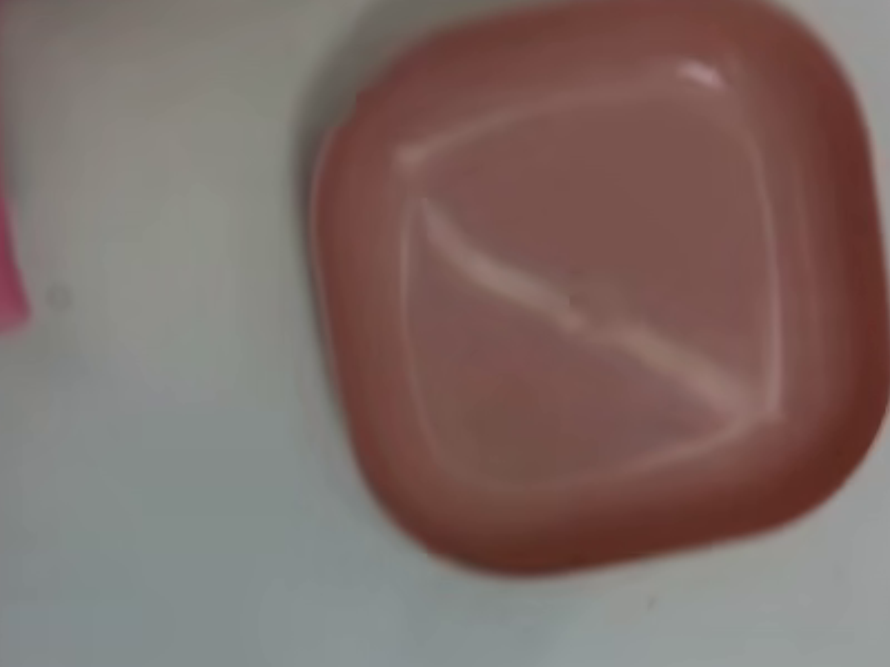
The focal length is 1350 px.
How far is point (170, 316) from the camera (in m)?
0.339
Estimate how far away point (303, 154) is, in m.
0.340
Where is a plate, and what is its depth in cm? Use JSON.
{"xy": [599, 276], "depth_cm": 35.4}
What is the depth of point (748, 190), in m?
0.359
